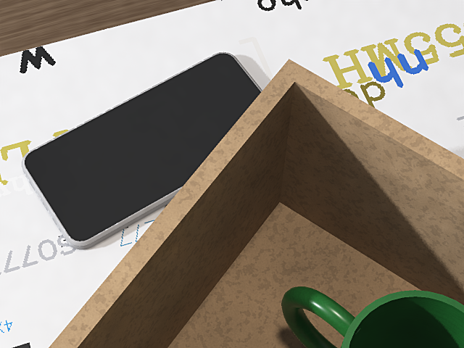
Now determine: pixel [135, 278] or the phone at [138, 150], which is farther from the camera?
The phone at [138, 150]
If I'm looking through this camera, how far away is pixel [133, 83]?
Roughly 22.5in
Depth reading at pixel [335, 80]?
Roughly 22.6in
Depth estimate for pixel [321, 130], please.
Roughly 17.6in
From the camera, how far is pixel [73, 88]?
Roughly 22.4in
